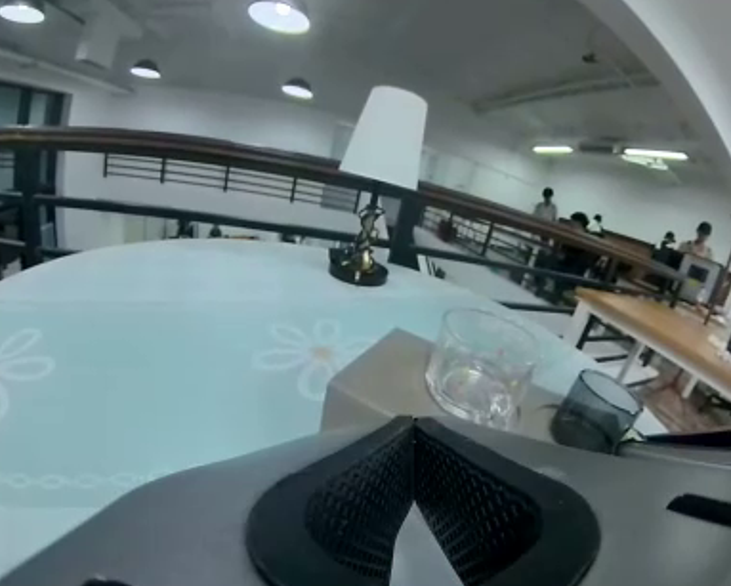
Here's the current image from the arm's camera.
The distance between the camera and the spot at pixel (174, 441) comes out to 0.6 feet.
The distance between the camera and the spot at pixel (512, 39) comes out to 8.2 feet.
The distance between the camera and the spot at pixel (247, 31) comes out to 10.8 feet.
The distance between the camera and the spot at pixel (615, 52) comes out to 6.0 feet.
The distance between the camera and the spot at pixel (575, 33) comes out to 6.2 feet.
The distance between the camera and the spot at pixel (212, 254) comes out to 1.8 feet.
